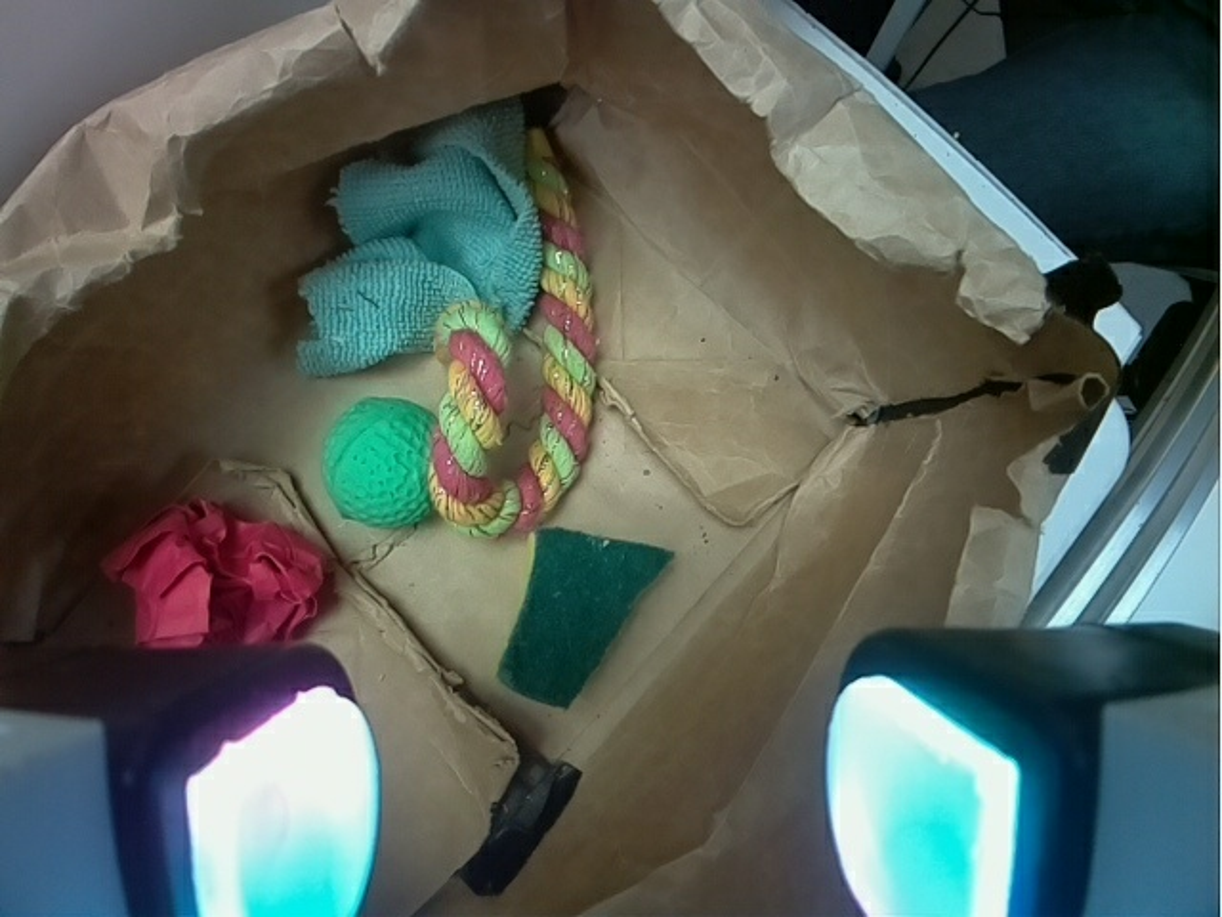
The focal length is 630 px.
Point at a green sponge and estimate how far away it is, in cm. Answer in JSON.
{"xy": [587, 577], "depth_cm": 20.3}
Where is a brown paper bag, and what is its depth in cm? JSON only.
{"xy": [799, 277], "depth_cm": 21.7}
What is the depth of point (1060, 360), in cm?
10.1
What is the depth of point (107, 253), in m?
0.13
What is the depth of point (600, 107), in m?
0.21
